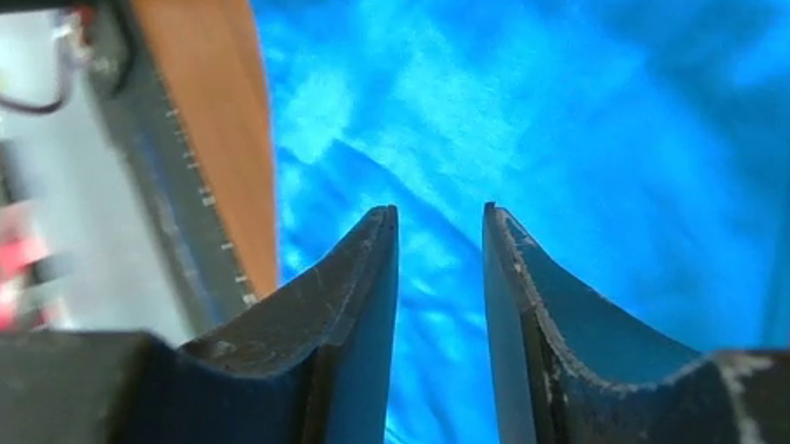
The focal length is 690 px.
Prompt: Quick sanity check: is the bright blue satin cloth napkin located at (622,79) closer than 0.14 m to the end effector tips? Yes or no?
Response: yes

